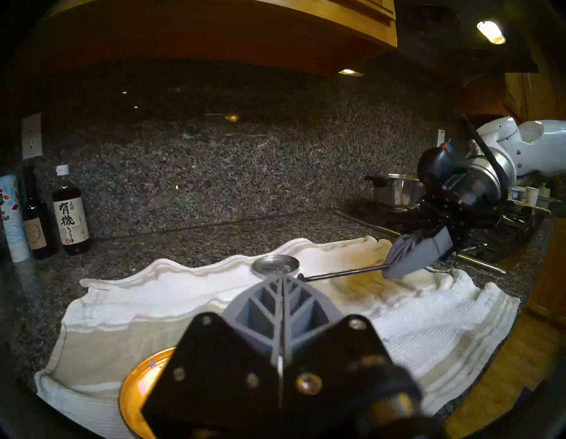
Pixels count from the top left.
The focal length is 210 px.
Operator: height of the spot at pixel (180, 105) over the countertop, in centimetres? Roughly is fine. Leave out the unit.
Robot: 34
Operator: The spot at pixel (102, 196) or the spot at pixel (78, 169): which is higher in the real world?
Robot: spot at pixel (78, 169)
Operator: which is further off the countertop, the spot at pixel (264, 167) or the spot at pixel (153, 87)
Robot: spot at pixel (153, 87)
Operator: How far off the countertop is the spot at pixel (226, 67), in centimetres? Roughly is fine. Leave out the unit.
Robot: 44
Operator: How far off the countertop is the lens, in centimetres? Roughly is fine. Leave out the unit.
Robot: 18
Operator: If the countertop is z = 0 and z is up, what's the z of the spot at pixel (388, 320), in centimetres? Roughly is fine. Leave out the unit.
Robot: 0
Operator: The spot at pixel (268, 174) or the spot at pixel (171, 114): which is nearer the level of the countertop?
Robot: spot at pixel (268, 174)
